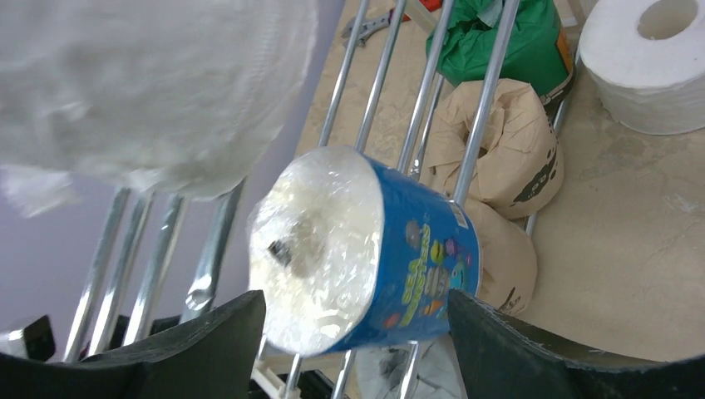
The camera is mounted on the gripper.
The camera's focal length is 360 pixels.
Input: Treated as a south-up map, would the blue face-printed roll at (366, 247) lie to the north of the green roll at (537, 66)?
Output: yes
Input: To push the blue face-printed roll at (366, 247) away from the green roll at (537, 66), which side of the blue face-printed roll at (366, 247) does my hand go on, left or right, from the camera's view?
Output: right
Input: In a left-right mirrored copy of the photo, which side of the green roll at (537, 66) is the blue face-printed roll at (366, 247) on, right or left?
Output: right
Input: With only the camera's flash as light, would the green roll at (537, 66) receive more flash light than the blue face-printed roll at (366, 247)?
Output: no
